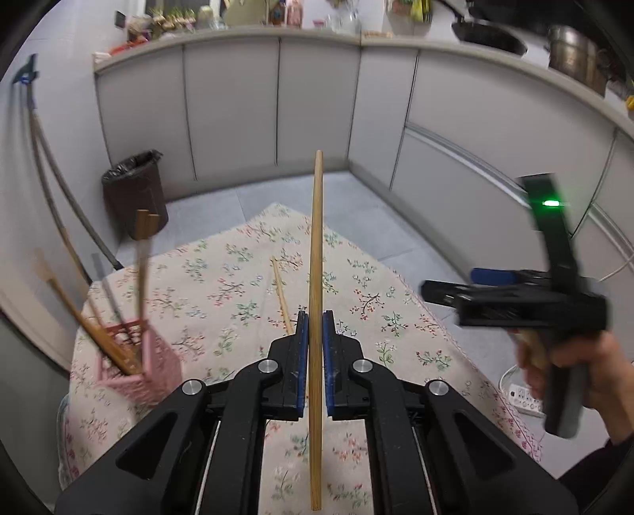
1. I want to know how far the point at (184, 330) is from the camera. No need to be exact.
Somewhere near 30 centimetres.
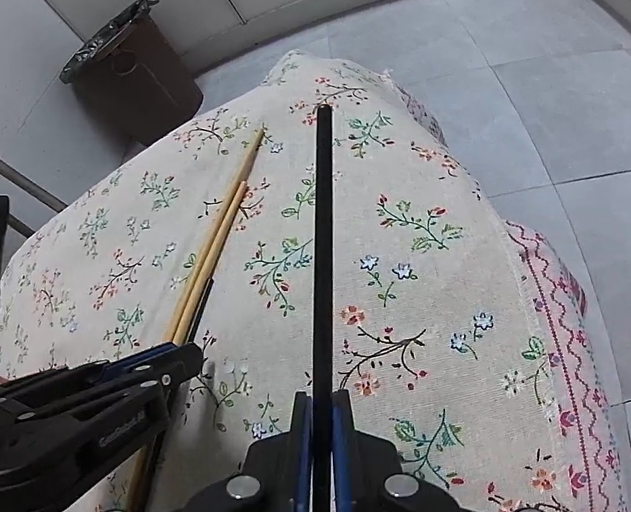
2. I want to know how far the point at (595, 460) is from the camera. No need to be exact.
Somewhere near 13 centimetres.
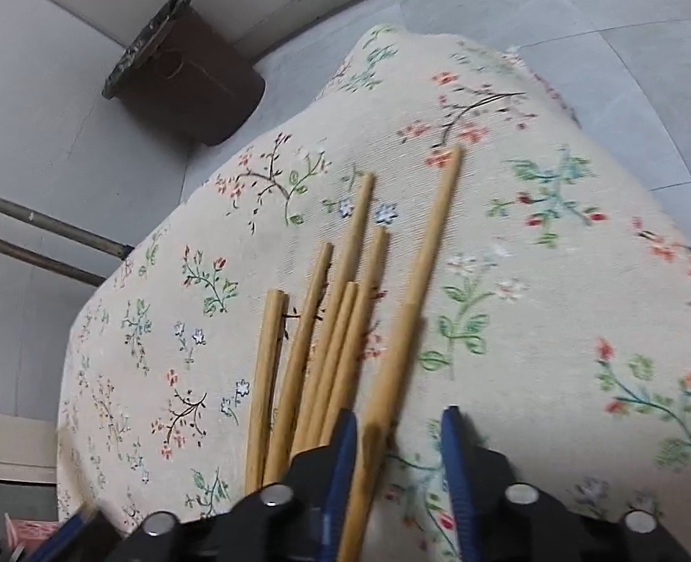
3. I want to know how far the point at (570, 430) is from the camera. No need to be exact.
Somewhere near 10 centimetres.
